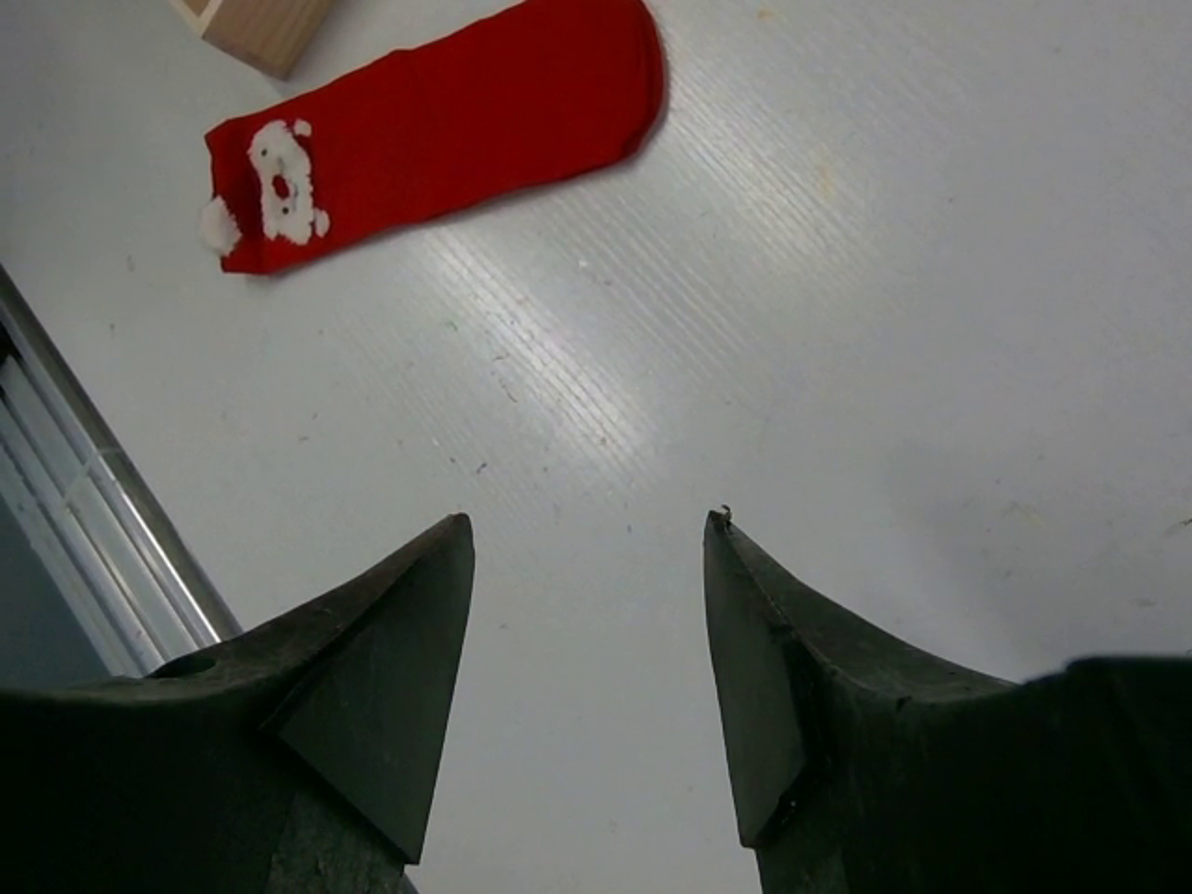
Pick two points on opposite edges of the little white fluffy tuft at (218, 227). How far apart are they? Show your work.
Real size ≈ 2.3 cm
Edges: (202, 211), (235, 244)
Size in pixels = √((235 − 202)² + (244 − 211)²) = 47 px
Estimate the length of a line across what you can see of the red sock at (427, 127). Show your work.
Real size ≈ 7.7 cm
Edges: (403, 51), (453, 209)
Size in pixels = √((453 − 403)² + (209 − 51)²) = 166 px
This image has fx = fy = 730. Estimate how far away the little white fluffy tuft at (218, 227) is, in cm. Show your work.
Distance from the camera = focal length × real size / size in pixels = 730 × 2.3 / 47 = 35.7 cm
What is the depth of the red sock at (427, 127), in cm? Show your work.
Distance from the camera = focal length × real size / size in pixels = 730 × 7.7 / 166 = 33.9 cm
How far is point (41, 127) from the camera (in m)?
0.450
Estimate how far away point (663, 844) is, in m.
0.317
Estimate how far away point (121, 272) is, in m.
0.429
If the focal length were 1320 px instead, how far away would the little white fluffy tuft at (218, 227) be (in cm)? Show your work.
Distance from the camera = focal length × real size / size in pixels = 1320 × 2.3 / 47 = 64.6 cm
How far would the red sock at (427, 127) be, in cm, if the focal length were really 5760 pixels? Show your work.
Distance from the camera = focal length × real size / size in pixels = 5760 × 7.7 / 166 = 267.2 cm
